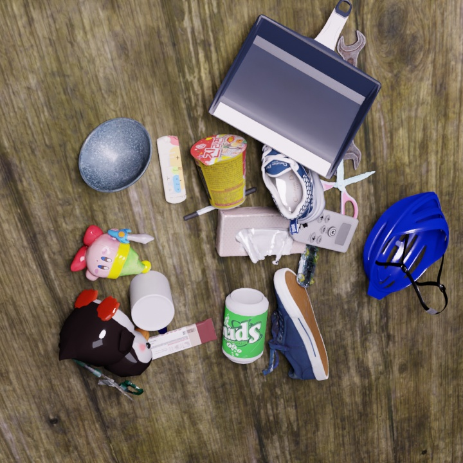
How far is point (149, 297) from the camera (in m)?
1.100
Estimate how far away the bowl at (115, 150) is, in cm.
101.8
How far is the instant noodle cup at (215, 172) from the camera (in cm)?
107.1
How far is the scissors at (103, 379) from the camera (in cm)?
117.4
